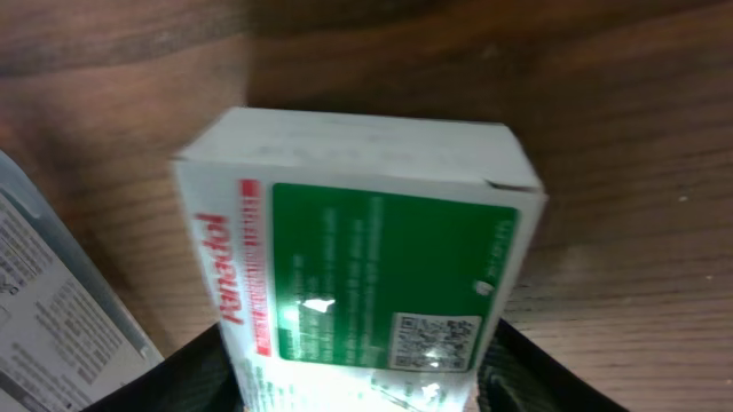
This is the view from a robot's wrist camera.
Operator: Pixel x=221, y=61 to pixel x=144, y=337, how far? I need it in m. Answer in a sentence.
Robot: The distance separating pixel x=221, y=61 and pixel x=144, y=337 is roughly 0.096 meters.
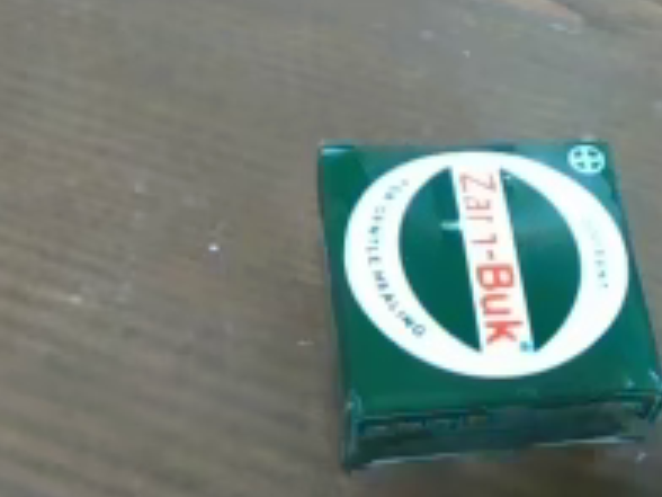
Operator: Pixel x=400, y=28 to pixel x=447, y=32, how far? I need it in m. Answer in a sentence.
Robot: The distance separating pixel x=400, y=28 and pixel x=447, y=32 is roughly 0.012 meters.
